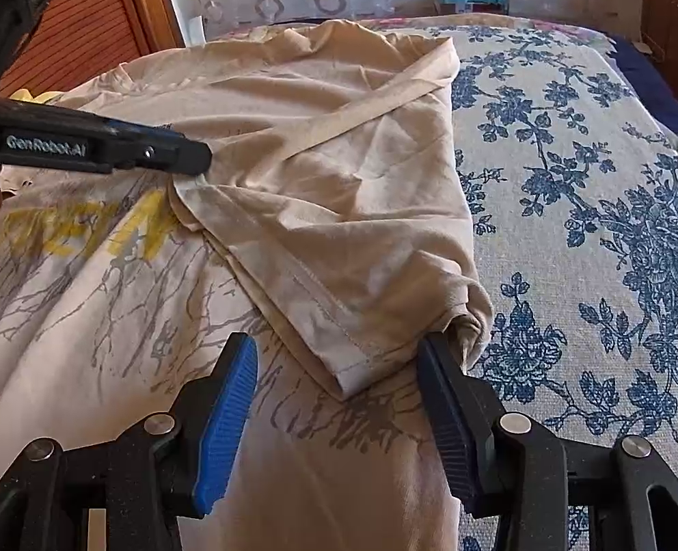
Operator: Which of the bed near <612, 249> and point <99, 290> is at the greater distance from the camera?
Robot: Point <99, 290>
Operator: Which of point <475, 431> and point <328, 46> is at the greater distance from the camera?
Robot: Point <328, 46>
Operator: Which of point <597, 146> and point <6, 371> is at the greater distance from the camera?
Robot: Point <597, 146>
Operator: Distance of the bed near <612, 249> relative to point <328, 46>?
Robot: 27.5 cm
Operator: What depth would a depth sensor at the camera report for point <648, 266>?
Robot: 13.1 cm
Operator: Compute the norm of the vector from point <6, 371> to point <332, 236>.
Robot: 16.8 cm
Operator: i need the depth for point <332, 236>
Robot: 15.4 cm
